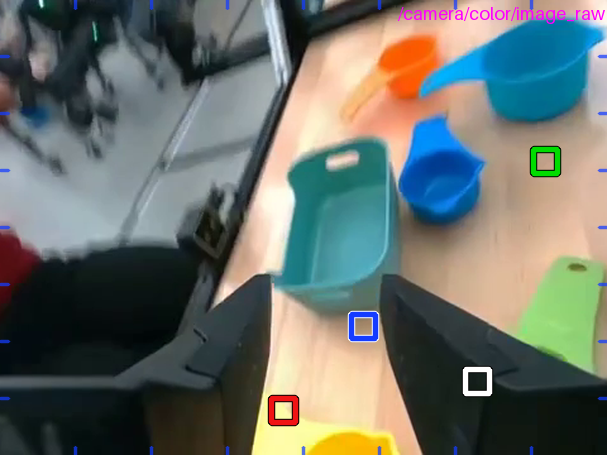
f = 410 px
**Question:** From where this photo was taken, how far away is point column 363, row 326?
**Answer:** about 33.3 cm

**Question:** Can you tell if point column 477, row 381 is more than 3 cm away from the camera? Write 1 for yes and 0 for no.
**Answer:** 1

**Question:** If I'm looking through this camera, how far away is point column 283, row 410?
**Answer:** about 31.9 cm

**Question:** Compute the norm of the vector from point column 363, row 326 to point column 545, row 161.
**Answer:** about 21.1 cm

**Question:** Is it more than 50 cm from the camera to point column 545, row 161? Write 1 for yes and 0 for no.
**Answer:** 0

